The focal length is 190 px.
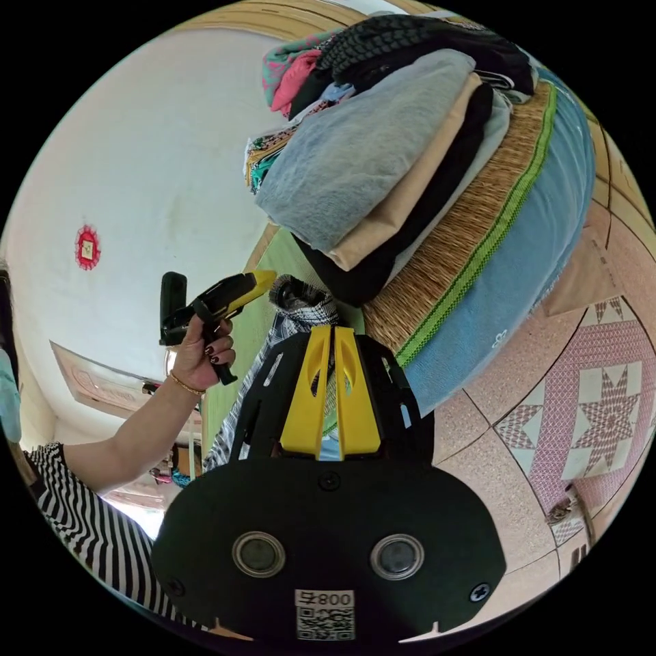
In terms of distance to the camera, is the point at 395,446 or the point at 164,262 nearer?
the point at 395,446

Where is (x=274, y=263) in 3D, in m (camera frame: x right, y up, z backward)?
(-0.164, 0.221, -0.565)

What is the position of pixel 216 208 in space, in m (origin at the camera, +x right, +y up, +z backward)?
(-0.516, 0.592, -0.700)

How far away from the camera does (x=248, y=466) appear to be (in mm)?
46

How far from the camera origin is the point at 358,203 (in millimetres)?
124

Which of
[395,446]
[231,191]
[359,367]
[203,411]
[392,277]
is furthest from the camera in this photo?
[203,411]

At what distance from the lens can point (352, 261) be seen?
159 millimetres

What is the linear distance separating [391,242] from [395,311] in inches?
2.74

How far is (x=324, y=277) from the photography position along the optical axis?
21.0 cm

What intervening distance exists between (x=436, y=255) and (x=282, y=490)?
210 millimetres

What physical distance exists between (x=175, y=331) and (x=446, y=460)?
0.90m

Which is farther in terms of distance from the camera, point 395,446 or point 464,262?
point 464,262

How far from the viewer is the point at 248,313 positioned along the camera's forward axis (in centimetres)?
63.1

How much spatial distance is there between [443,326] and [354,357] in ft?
0.37

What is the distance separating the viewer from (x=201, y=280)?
91.1cm

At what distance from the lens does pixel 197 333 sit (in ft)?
0.70

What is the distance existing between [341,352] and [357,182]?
133 mm

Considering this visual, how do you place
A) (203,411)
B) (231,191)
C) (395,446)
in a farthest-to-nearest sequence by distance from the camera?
(203,411)
(231,191)
(395,446)

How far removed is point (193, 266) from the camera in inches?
33.10

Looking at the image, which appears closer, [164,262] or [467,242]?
[467,242]

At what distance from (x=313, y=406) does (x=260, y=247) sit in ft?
3.01

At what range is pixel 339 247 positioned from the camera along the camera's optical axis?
149 millimetres

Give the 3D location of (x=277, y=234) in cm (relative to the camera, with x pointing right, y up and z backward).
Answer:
(-18.9, 38.1, -66.1)
